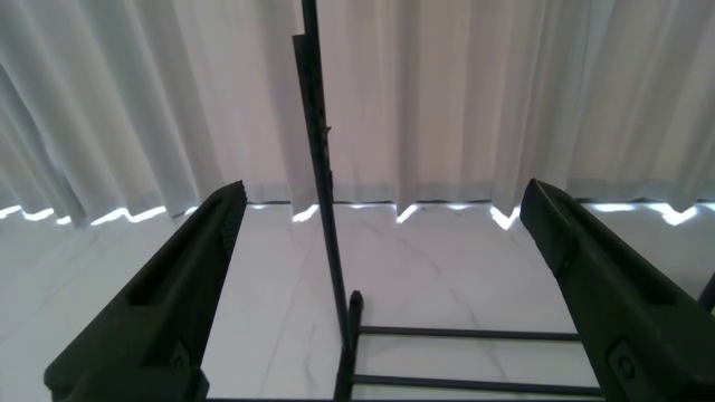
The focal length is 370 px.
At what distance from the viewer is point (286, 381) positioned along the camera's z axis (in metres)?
0.890

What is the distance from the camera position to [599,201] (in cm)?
141.4

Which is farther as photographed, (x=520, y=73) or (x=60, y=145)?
(x=60, y=145)

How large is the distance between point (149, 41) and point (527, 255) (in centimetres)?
147.3

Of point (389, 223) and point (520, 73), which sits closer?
point (520, 73)

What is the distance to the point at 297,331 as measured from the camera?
101.8 cm

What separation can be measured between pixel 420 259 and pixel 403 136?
440 millimetres

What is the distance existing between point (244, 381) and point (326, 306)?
0.301 meters

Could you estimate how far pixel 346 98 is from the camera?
4.309 feet

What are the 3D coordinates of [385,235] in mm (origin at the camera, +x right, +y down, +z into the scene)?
(110, 125, 1371)

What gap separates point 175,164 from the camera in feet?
4.845

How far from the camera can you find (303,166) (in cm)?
144.0

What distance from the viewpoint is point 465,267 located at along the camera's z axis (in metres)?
1.196

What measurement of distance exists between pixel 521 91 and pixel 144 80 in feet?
4.334

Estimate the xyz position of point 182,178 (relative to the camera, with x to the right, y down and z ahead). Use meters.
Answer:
(-0.726, -0.099, 1.510)

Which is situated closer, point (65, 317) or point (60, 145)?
point (65, 317)

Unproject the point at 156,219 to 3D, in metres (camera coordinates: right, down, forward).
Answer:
(-0.861, 0.076, 1.557)

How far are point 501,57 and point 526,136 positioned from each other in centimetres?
28.3

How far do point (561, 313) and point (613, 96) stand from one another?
0.750 meters

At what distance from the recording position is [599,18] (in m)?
1.046

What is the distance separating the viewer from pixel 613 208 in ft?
4.582
